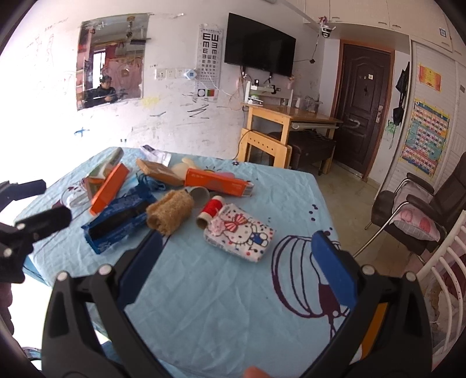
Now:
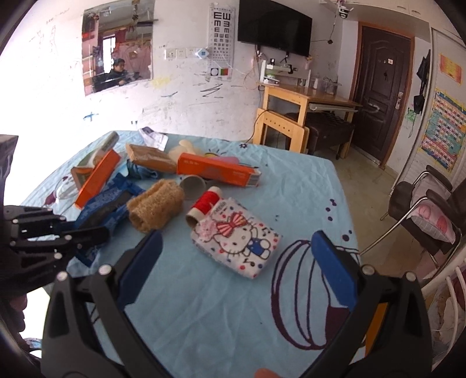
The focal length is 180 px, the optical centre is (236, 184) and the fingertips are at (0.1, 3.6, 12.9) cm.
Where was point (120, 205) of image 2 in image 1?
[137, 210]
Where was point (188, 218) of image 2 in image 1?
[199, 220]
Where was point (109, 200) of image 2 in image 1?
[129, 205]
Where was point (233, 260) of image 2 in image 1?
[240, 248]
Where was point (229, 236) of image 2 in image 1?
[235, 231]
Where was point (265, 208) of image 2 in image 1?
[259, 212]
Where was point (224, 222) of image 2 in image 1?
[230, 221]
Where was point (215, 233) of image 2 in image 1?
[224, 229]
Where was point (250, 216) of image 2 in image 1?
[249, 216]
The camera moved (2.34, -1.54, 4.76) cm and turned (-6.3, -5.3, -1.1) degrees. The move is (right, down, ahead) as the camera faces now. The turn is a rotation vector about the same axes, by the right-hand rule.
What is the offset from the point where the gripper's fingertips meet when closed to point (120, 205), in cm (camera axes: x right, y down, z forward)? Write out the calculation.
In image 1: (137, 210)
Lens distortion: too large to triangulate
Estimated depth: about 17.6 cm
Right of the camera: about -13.5 cm
Down from the camera: about 2.4 cm
Offset = (right, down, depth) - fingertips = (-13.5, 2.4, 17.6) - (0.1, 3.6, 12.9) = (-13.6, -1.2, 4.7) cm
Is that point where the fingertips would close? no
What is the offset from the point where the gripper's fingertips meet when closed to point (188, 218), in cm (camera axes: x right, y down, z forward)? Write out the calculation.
In image 1: (199, 220)
Lens distortion: small
Corrected for the turn = (199, 220) rotated by (6.3, 5.3, 1.1) degrees = (216, 199)
Disparity in x = 216 - 188 = 28 px
Pixels from centre = 216 - 236 = -20 px
Depth = (focal length * move right - pixels from centre * move ahead) / disparity = (180 * 2.34 - (-20) * 4.76) / 28 = (421.2 - (-95.2)) / 28 = 516.4 / 28 = 18.4 cm
Right of the camera: about -5.0 cm
Down from the camera: about 3.6 cm
Offset = (right, down, depth) - fingertips = (-5.0, 3.6, 18.4) - (0.1, 3.6, 12.9) = (-5.1, 0.0, 5.5) cm
Is that point where the fingertips would close? no
